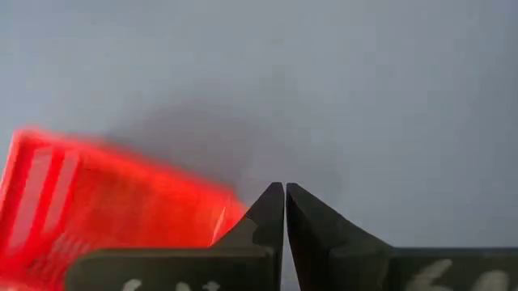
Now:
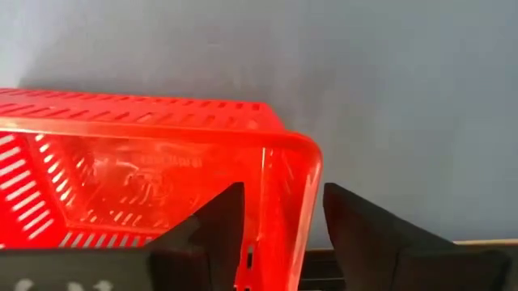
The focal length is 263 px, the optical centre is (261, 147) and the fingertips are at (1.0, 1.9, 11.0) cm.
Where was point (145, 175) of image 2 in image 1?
[122, 220]
